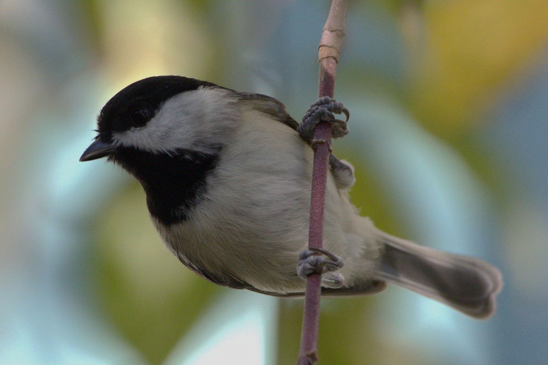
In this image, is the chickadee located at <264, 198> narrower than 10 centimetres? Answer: yep
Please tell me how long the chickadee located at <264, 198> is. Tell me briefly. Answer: Along its longest axis, the chickadee located at <264, 198> measures 11.3 centimetres.
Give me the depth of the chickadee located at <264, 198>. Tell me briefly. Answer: The depth of the chickadee located at <264, 198> is 19.6 centimetres.
